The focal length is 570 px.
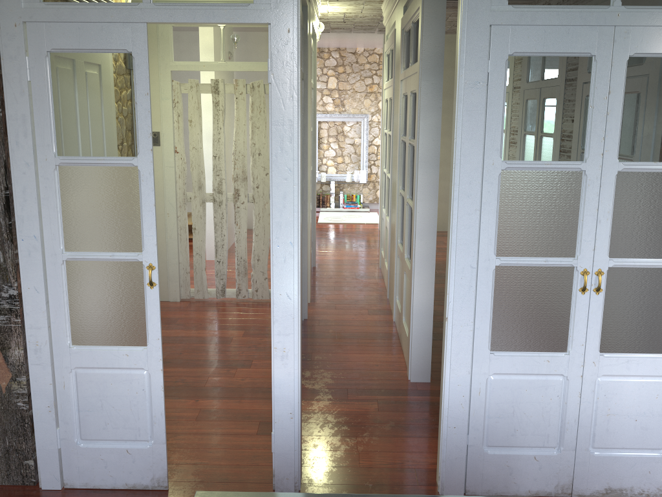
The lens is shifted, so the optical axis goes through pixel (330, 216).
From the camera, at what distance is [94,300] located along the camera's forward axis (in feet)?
8.65

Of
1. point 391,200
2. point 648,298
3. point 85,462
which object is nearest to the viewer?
point 648,298

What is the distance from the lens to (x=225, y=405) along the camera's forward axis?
3604 millimetres

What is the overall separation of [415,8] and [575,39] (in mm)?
1648

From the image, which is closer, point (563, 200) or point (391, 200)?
point (563, 200)

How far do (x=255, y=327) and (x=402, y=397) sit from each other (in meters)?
1.65

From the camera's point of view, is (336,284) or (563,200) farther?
(336,284)

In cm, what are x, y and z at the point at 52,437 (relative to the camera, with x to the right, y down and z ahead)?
(-133, 106, 273)

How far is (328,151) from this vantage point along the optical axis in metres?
10.9

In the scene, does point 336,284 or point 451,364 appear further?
point 336,284

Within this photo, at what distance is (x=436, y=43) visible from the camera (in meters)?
3.54

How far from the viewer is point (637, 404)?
8.81 feet

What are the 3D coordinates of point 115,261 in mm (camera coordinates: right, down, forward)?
(-980, 206, 2603)

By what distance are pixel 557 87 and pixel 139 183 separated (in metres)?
1.86

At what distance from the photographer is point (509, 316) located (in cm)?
262

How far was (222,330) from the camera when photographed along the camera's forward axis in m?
4.84

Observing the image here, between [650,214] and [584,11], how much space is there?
92 centimetres

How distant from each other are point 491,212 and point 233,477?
184cm

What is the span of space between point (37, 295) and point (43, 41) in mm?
1121

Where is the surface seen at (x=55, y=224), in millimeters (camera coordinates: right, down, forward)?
(-1233, 35, 2560)

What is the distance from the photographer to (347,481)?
2.87m

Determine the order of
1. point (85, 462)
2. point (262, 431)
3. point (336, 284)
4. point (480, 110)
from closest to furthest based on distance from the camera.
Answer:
1. point (480, 110)
2. point (85, 462)
3. point (262, 431)
4. point (336, 284)

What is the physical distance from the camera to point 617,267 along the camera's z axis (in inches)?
101
